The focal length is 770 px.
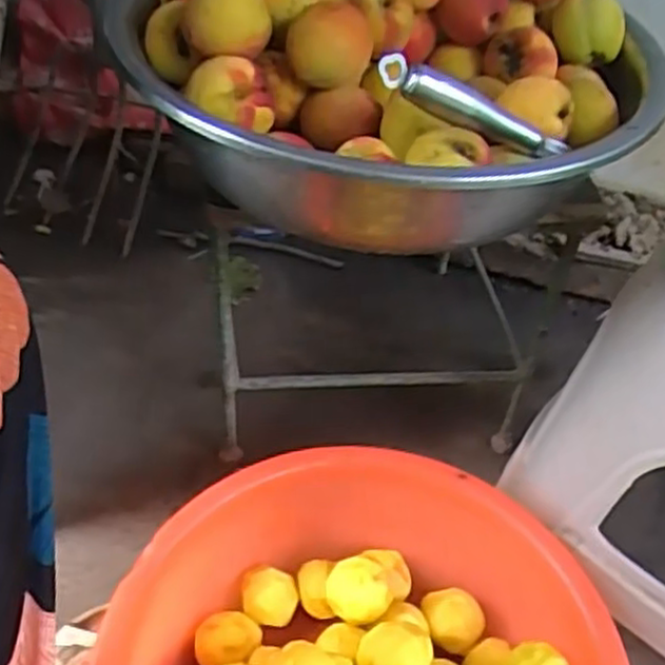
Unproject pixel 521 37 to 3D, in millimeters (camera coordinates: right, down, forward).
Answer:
(129, -201, 522)

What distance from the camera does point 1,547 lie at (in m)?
0.33

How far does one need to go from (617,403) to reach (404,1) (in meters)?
0.32

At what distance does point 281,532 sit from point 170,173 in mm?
564

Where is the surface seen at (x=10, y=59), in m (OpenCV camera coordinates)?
(-0.458, -0.388, 1.107)

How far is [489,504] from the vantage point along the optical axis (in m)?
0.63

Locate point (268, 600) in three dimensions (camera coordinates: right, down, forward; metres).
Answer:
(-0.052, 0.217, 0.626)

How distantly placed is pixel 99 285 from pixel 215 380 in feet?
0.71

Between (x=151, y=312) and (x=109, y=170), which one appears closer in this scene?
(x=151, y=312)

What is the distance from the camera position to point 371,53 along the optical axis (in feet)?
1.67

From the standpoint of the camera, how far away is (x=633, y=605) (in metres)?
0.60

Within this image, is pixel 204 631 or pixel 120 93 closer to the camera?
pixel 204 631

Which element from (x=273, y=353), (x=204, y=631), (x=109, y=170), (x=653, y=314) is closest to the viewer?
(x=653, y=314)

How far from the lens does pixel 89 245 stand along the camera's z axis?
0.99 metres

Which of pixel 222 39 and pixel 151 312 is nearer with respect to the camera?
pixel 222 39

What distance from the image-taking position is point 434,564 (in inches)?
25.92

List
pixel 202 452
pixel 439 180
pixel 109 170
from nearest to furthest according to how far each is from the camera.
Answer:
pixel 439 180, pixel 202 452, pixel 109 170

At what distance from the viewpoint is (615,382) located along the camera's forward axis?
55.8cm

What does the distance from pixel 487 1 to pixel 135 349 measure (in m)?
0.52

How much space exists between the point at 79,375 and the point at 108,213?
10.64 inches

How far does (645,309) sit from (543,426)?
0.16m

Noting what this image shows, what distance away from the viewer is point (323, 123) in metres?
0.52

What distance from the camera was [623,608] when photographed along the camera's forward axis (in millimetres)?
610
